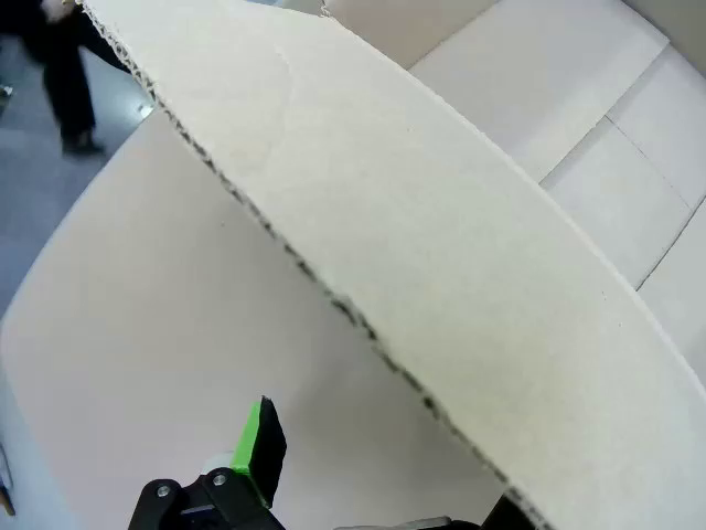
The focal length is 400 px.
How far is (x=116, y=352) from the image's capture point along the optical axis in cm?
28.9

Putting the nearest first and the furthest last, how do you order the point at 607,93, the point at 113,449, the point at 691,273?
the point at 691,273 → the point at 607,93 → the point at 113,449

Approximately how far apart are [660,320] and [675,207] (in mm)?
82

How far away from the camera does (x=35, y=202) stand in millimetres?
1579

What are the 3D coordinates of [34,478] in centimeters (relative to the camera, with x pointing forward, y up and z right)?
(30.3, -23.9, -36.1)

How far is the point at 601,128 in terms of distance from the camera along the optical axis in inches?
9.07

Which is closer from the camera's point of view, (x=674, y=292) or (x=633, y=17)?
(x=674, y=292)

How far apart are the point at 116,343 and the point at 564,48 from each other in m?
0.430

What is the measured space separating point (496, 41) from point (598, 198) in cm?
13.9

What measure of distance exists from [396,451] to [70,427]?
30.6 centimetres

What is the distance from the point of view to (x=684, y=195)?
0.211 m

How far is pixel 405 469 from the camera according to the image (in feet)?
0.759

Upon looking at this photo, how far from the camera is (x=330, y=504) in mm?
237

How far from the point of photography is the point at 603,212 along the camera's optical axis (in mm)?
224

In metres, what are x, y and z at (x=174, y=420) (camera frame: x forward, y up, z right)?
(0.269, -0.115, -0.134)

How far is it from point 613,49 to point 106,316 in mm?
474

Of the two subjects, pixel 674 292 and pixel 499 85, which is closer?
pixel 674 292

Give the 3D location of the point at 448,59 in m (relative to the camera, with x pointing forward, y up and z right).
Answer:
(0.259, 0.154, 0.071)

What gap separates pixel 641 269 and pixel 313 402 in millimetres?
233

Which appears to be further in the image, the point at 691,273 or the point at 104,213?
the point at 104,213

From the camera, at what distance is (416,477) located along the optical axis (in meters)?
0.229

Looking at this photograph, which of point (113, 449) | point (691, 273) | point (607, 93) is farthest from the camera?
point (113, 449)

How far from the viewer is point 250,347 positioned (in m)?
0.263
